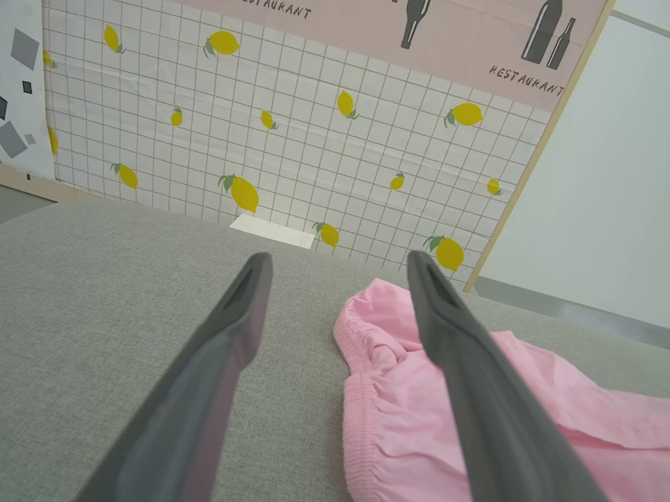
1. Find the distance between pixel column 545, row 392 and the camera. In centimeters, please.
24.3 cm
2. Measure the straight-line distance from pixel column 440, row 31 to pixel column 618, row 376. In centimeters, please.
70.4 cm
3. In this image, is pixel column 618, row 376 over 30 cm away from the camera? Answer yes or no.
yes
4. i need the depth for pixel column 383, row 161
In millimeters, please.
845 mm
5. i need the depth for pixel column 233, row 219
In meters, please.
0.960 m
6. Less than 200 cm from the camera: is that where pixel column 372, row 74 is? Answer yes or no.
yes
